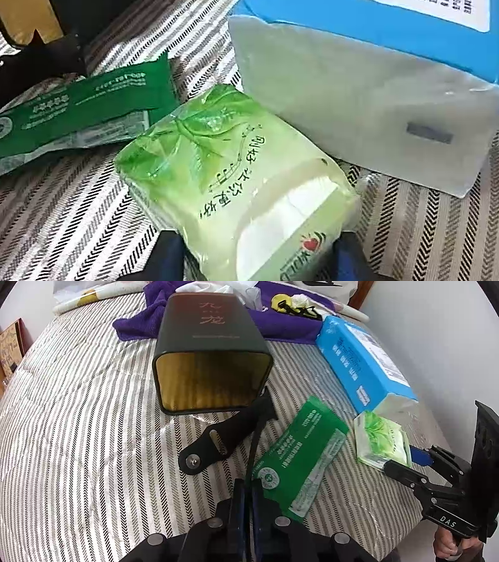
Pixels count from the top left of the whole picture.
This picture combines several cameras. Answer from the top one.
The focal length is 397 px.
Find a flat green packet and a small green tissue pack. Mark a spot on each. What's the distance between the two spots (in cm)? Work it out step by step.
Flat green packet: pixel (70, 114), depth ~ 18.1 cm
Small green tissue pack: pixel (242, 205), depth ~ 11.5 cm
Difference in the image plane ~ 9.4 cm
Depth difference = 18.1 - 11.5 = 6.6 cm
Total distance = sqrt(difference in the image plane**2 + depth difference**2) = sqrt(9.4**2 + 6.6**2) = 11.5 cm
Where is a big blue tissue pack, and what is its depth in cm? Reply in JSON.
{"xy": [384, 11], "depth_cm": 11.0}
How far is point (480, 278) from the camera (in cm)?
11.3
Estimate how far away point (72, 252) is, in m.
0.14
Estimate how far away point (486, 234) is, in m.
0.12
